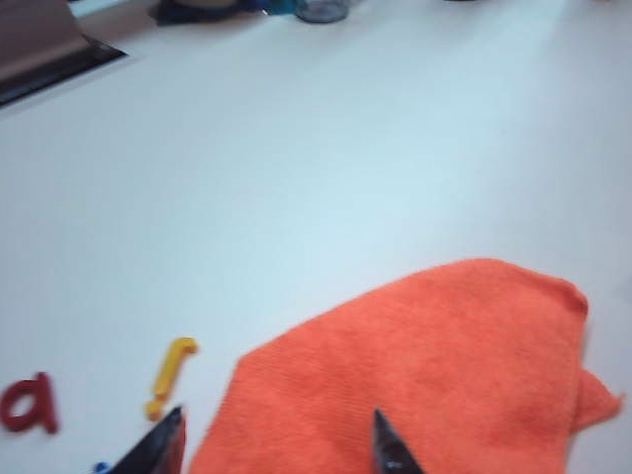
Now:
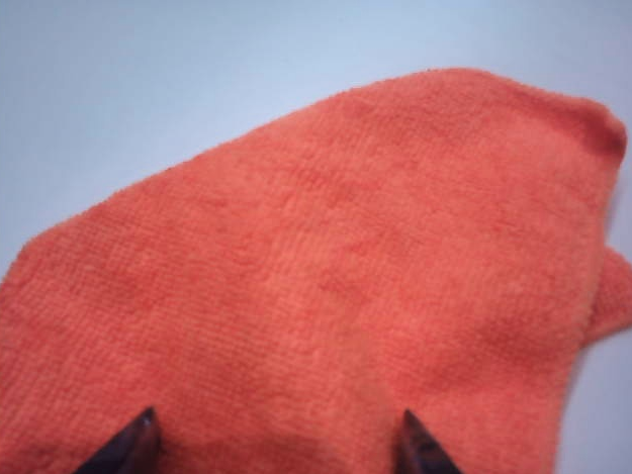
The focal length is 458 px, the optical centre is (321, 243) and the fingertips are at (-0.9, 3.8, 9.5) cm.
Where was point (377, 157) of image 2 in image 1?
[440, 310]
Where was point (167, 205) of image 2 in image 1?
[321, 335]
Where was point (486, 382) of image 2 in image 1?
[521, 444]
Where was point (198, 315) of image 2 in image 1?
[346, 397]
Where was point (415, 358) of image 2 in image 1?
[479, 426]
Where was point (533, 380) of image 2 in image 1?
[546, 445]
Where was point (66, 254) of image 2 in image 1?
[265, 363]
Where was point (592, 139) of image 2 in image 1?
[567, 303]
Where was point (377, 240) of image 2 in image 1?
[447, 356]
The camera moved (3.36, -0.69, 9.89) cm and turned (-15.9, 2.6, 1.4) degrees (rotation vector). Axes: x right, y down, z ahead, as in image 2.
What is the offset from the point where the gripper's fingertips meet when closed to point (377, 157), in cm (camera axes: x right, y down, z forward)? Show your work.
Same point in image 1: (440, 310)
Lens distortion: small
Without the rotation = (440, 310) rotated by (15.9, -2.6, -1.4) degrees = (418, 179)
Shift in x = 418 − 377 = 41 px
Pixels from centre = 418 − 321 = 97 px
Depth = (focal length × move right − pixels from centre × move ahead) / shift = (458 × 3.36 − 97 × 9.89) / 41 = (1538.88 − 959.33) / 41 = 579.55 / 41 = 14.1 cm
Right of the camera = (x − centre x) × depth / focal length = (377 − 321) × 14.1 / 458 = 1.7 cm
Down from the camera = (y − centre y) × depth / focal length = (157 − 243) × 14.1 / 458 = -2.6 cm
From the fingertips = (right, down, depth) − fingertips = (1.7, -2.6, 14.1) − (-0.9, 3.8, 9.5) = (2.6, -6.4, 4.6) cm
Between the fingers? no
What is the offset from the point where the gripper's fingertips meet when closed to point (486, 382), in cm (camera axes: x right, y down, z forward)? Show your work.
Same point in image 1: (521, 444)
Lens distortion: small
Without the rotation = (521, 444) rotated by (15.9, -2.6, -1.4) degrees = (486, 299)
Shift in y = 299 − 382 = -83 px
Pixels from centre = 299 − 243 = 56 px
Depth = (focal length × move down − pixels from centre × move ahead) / shift = (458 × (-0.69) − 56 × 9.89) / (-83) = (-316.02 − 553.84) / (-83) = -869.86 / (-83) = 10.5 cm
Right of the camera = (x − centre x) × depth / focal length = (486 − 321) × 10.5 / 458 = 3.8 cm
Down from the camera = (y − centre y) × depth / focal length = (382 − 243) × 10.5 / 458 = 3.2 cm
From the fingertips = (right, down, depth) − fingertips = (3.8, 3.2, 10.5) − (-0.9, 3.8, 9.5) = (4.7, -0.6, 1.0) cm
Between the fingers? maybe
